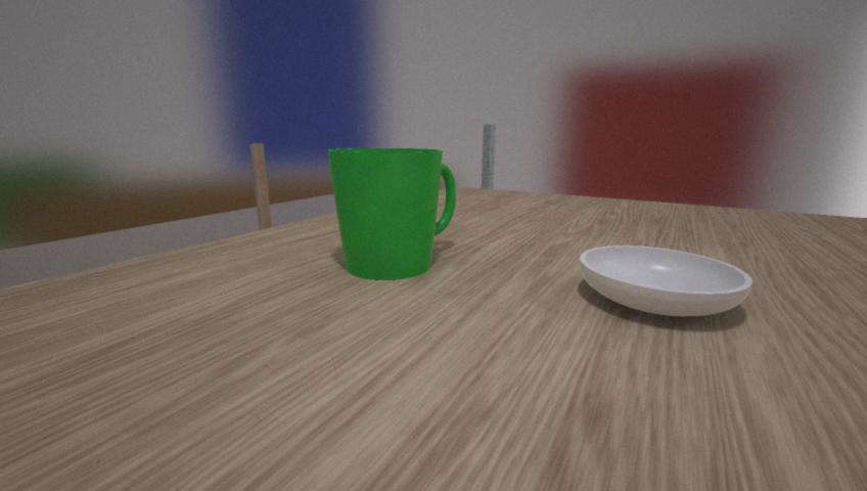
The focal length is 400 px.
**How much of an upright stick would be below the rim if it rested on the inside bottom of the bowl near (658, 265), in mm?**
23 millimetres

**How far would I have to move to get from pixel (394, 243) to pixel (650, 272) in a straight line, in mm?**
198 millimetres

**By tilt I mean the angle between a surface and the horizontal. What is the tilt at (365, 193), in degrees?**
85 degrees

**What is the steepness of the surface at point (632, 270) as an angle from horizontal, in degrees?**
35 degrees

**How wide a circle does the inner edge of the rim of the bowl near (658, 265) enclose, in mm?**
94 millimetres

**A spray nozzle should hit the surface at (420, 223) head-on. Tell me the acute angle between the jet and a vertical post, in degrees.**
84 degrees

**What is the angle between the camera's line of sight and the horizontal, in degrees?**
15 degrees

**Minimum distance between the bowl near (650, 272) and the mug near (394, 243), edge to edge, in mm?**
114 millimetres

